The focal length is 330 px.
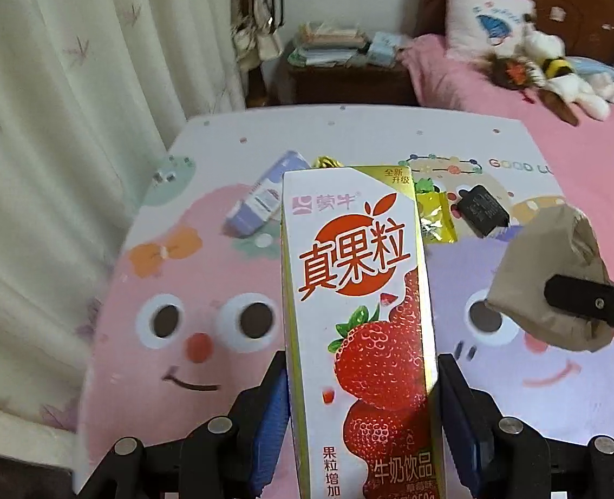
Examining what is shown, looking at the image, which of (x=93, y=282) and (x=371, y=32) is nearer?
(x=93, y=282)

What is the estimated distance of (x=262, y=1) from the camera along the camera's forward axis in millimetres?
929

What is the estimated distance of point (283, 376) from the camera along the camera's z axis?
9.3 cm

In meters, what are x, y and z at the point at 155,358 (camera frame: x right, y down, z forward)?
(-0.173, 0.115, 0.333)

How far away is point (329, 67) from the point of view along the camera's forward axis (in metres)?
1.076

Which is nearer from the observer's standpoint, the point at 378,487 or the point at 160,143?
the point at 378,487

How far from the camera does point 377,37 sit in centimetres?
110.4

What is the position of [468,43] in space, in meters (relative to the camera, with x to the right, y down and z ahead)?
(0.540, -0.771, 0.942)

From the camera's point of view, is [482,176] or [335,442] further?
[482,176]

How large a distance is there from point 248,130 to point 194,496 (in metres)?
0.576

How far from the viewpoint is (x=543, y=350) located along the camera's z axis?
0.285m

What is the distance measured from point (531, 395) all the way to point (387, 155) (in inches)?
15.04

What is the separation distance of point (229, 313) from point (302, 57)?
3.522 ft

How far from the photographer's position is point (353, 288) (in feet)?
0.300

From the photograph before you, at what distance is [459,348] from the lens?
0.988 feet

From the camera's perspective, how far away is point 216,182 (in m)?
0.484

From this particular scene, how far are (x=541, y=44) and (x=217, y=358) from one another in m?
1.374
